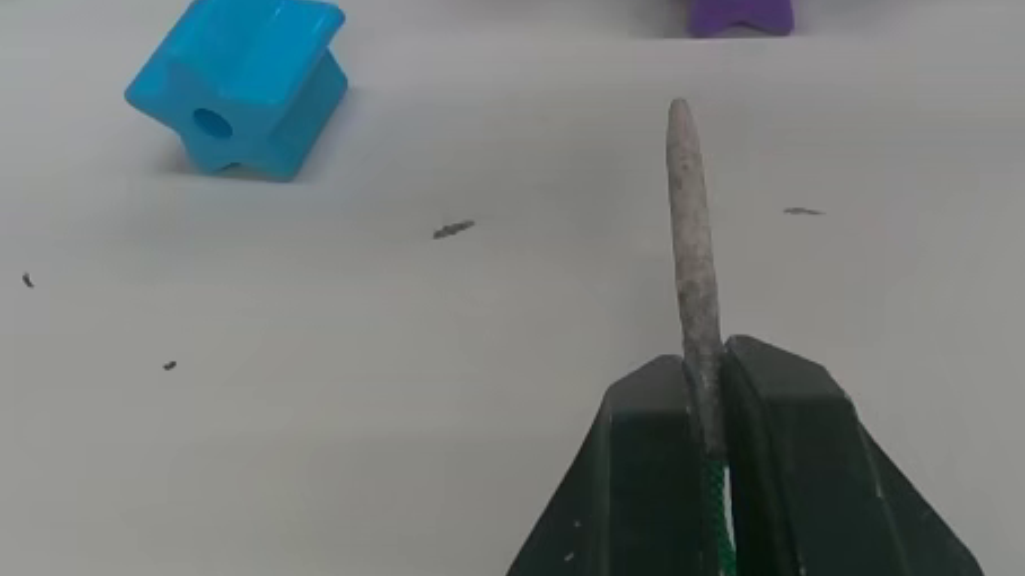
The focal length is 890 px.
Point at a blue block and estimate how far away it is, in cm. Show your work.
Pixel: (244, 77)
Opposite edges: (173, 32), (325, 121)
Apparent span = √((325 − 173)² + (121 − 32)²) = 176 px
Physical span ≈ 2.9 cm
Depth = focal length × physical span / apparent span = 890 × 2.9 / 176 = 14.7 cm
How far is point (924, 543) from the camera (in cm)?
6.6
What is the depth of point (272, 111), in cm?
14.3
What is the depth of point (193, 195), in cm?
16.1
